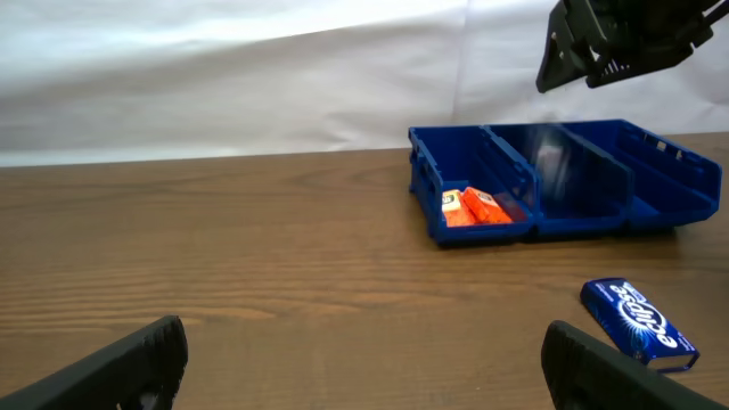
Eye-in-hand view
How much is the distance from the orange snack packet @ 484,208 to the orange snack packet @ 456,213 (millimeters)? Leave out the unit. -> 30
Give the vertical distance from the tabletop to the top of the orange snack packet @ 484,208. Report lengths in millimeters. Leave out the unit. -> 48
